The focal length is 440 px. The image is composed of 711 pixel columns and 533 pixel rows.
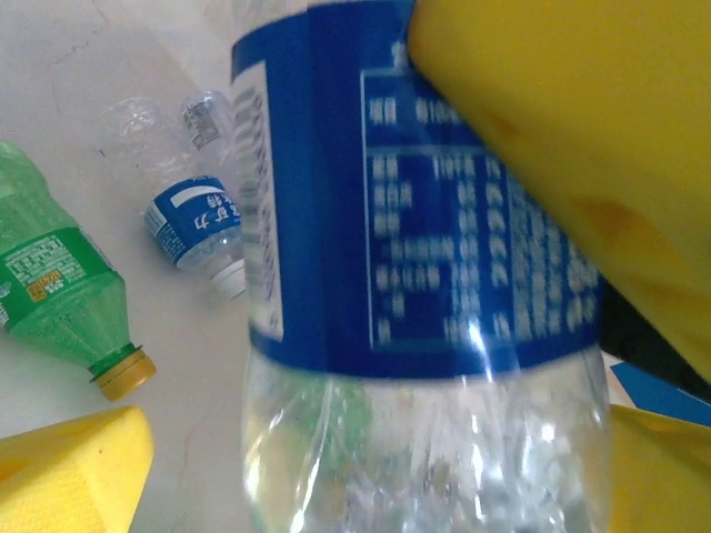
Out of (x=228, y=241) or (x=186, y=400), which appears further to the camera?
(x=228, y=241)

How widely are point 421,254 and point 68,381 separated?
27.8 centimetres

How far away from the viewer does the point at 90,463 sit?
0.075 meters

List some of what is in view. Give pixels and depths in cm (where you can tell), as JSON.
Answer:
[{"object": "blue-labelled clear bottle", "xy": [422, 278]}, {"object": "yellow-capped green bottle", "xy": [56, 289], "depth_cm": 22.0}, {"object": "small blue-labelled bottle", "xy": [194, 228], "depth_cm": 30.6}]

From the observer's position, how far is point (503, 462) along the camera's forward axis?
6.1 cm

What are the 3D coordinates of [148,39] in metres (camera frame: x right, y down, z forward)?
(-0.212, -0.231, 0.440)

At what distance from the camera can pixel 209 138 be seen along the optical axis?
0.375 meters

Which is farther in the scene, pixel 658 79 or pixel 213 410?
pixel 213 410

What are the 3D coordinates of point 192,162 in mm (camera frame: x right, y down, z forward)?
(-123, -78, 327)

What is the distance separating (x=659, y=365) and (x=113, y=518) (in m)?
0.113

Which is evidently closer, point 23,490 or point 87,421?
point 23,490

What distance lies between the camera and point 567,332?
6.0cm

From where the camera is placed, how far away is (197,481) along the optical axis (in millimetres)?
281

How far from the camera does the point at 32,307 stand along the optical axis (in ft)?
0.713

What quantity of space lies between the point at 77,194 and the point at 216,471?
0.219 m

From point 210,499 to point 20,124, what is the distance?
0.290 meters

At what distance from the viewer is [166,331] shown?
0.313m

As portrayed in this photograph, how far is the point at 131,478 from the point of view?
0.088 meters
